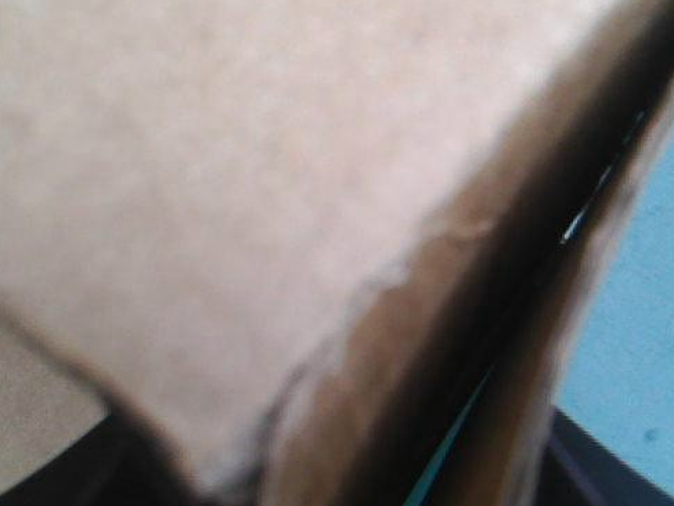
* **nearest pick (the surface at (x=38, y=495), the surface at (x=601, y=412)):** The surface at (x=38, y=495)
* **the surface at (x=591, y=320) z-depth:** 0.23 metres
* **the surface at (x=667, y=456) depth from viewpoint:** 0.22 metres
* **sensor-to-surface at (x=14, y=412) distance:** 0.25 metres
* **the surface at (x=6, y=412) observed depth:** 0.25 metres
